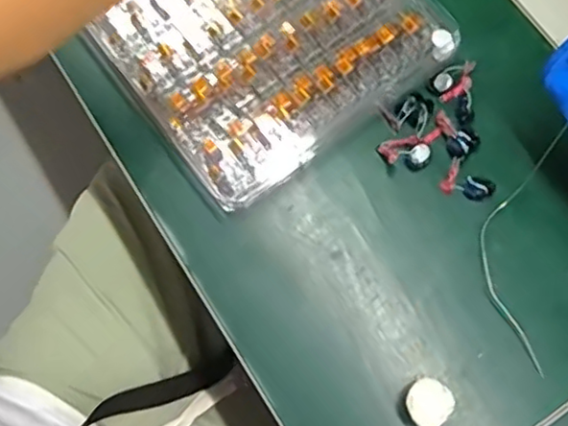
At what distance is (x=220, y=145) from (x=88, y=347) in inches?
12.03

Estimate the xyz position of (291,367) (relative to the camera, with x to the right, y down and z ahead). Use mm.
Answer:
(5, 95, 395)

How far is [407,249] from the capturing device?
41.4 cm

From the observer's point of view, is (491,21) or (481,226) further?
(491,21)

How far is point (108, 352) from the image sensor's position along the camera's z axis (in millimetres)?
620

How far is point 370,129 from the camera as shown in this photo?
0.432 m

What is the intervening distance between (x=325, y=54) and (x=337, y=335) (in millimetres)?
184

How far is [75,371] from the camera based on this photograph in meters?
0.613

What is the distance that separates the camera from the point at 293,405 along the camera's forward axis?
38.9 cm

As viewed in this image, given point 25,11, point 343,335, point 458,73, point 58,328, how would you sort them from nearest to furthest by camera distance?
1. point 25,11
2. point 343,335
3. point 458,73
4. point 58,328

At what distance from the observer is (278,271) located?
410 mm

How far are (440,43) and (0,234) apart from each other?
107.5 cm

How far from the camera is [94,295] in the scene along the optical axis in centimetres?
63.9

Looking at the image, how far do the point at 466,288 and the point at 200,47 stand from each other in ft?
0.774

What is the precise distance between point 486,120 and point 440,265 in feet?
0.365

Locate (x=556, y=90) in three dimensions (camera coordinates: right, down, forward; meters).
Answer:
(0.156, -0.070, 0.364)

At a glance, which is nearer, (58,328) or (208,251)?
(208,251)

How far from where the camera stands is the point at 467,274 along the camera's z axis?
16.01 inches

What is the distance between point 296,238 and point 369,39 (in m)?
0.142

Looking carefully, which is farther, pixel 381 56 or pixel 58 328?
pixel 58 328

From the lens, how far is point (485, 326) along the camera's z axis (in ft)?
1.301

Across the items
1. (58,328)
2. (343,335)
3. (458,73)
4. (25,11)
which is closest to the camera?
(25,11)

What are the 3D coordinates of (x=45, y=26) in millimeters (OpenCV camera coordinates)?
(-129, -101, 353)
